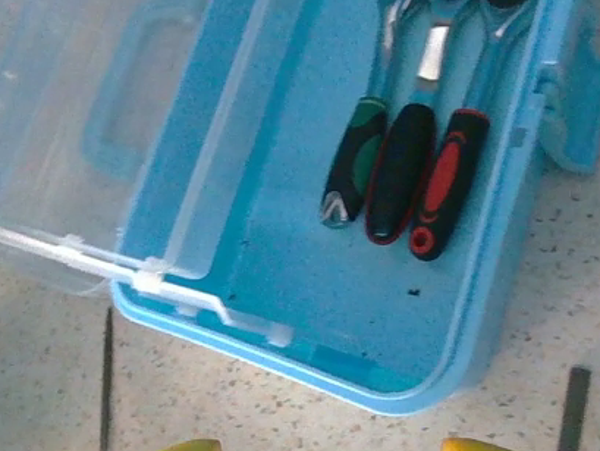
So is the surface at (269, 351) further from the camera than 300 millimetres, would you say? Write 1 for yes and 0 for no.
0
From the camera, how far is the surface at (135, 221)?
247 millimetres
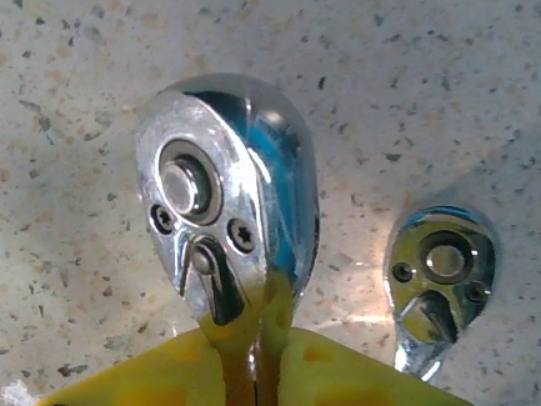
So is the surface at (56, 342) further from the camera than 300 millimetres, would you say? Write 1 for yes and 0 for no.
0
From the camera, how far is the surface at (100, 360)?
116 millimetres
